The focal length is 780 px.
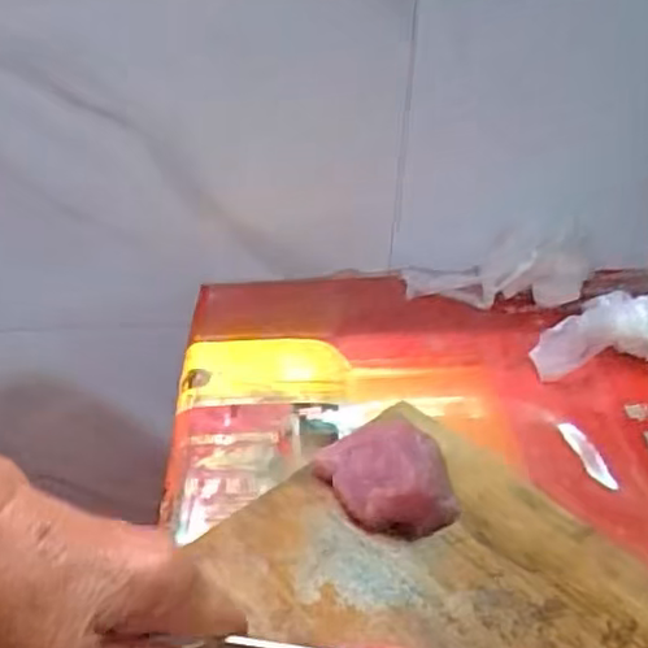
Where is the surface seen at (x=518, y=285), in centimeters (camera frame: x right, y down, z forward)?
(15.7, -3.2, 67.2)

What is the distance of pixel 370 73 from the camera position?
2.049 feet

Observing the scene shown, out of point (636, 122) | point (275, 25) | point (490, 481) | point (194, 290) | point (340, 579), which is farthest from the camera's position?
point (194, 290)

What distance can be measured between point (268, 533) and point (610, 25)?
1.424 ft

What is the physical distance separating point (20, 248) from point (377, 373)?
333mm

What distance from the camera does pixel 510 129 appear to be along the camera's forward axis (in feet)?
2.15

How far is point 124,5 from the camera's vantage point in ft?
1.78

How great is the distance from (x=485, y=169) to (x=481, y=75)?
0.08m

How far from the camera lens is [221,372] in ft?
2.01

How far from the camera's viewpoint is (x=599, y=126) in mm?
648

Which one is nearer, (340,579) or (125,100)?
(340,579)

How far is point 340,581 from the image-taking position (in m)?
0.45

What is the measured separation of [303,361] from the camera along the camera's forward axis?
24.66 inches

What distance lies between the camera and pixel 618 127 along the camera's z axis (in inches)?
25.47

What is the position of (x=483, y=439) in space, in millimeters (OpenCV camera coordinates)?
(105, 78, 547)

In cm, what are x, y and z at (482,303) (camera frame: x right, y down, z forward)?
(12.9, -1.8, 67.9)

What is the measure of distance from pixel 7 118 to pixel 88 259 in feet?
0.47

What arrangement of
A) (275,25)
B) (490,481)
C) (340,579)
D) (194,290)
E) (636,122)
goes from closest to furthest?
(340,579), (490,481), (275,25), (636,122), (194,290)

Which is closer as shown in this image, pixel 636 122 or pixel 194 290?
pixel 636 122

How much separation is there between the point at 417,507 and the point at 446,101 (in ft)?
1.11

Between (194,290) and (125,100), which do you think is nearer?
(125,100)

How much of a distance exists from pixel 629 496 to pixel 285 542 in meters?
0.22

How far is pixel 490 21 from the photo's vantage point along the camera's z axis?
59.3 centimetres
